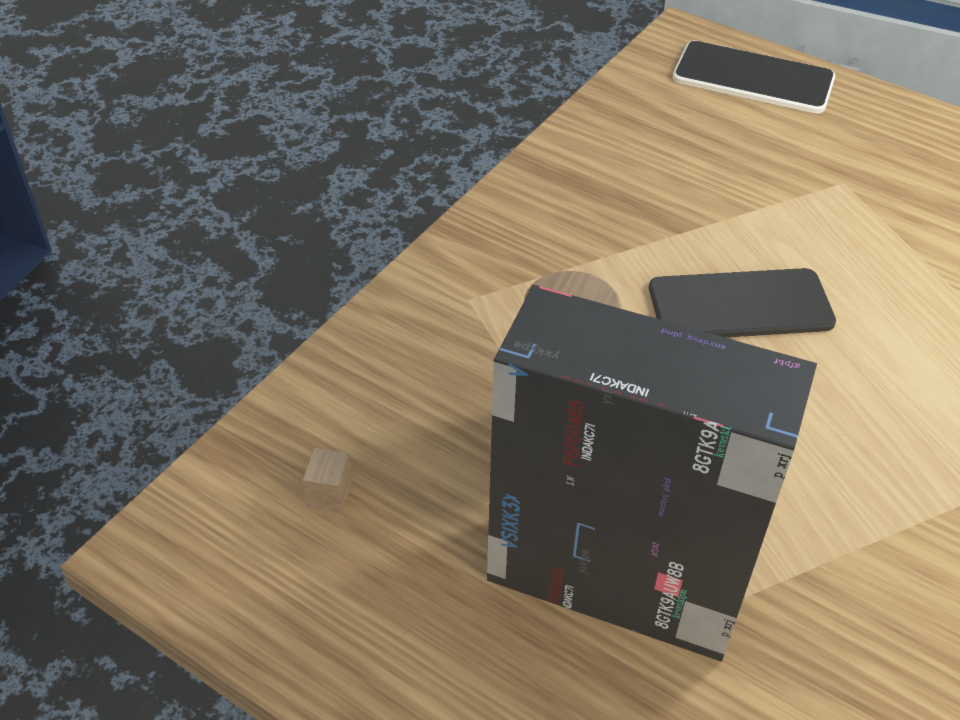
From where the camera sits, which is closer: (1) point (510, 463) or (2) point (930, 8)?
(1) point (510, 463)

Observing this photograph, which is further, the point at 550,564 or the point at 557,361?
the point at 550,564

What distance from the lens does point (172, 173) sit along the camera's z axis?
6.747 feet

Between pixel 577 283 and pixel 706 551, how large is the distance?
0.199 meters

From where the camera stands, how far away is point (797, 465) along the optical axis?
0.832 m

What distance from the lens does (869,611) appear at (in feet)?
2.469

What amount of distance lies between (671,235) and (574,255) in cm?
8.9

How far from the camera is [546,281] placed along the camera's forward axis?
29.82 inches

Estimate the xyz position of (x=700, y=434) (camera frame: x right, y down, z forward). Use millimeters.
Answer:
(111, 38, 586)

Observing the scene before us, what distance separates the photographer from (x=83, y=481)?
160.0 cm

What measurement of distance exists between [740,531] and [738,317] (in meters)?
0.325

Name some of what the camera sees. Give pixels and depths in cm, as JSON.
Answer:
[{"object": "box", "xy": [636, 465], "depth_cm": 62.2}]

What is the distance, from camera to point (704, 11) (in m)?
1.910

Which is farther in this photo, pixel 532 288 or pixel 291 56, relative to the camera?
pixel 291 56

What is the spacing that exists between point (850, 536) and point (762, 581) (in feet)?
0.246

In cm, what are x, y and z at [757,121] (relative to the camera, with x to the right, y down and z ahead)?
(26.6, -22.8, 111.1)

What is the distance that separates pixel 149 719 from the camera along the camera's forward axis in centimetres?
136.8

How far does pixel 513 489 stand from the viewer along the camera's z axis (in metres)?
0.680
